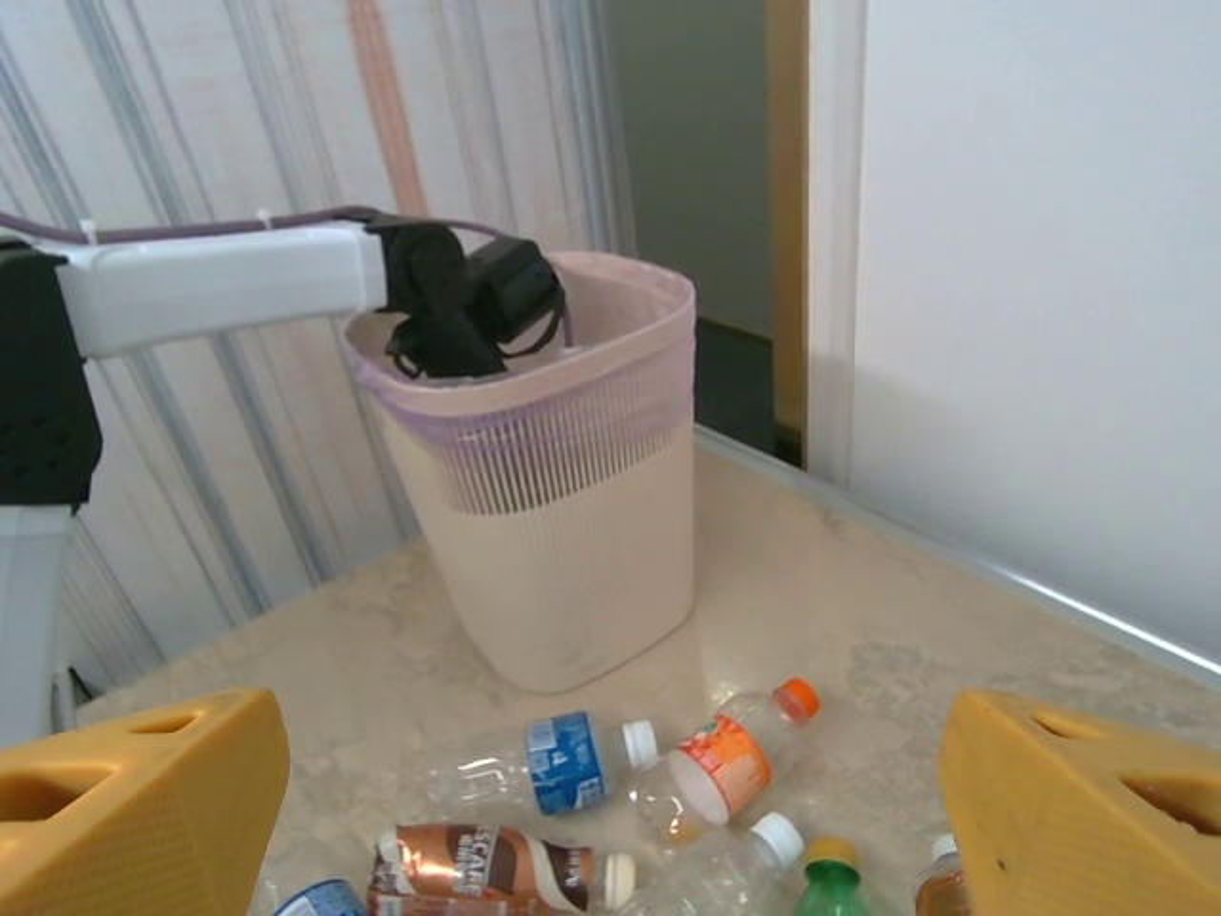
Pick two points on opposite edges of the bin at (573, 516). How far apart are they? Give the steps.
True span: about 22.7 cm
Opposite edges: (418, 518), (691, 425)
Span in the image = sqrt((691 - 418)^2 + (518 - 425)^2) = 288 px
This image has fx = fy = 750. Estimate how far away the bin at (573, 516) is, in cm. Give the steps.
Depth = focal length * true span / span in the image = 750 * 22.7 / 288 = 59.1 cm
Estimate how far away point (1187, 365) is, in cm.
57.2
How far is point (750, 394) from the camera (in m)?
2.715
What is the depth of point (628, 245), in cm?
96.4
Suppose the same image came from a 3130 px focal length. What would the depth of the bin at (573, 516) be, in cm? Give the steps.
Depth = focal length * true span / span in the image = 3130 * 22.7 / 288 = 246.7 cm
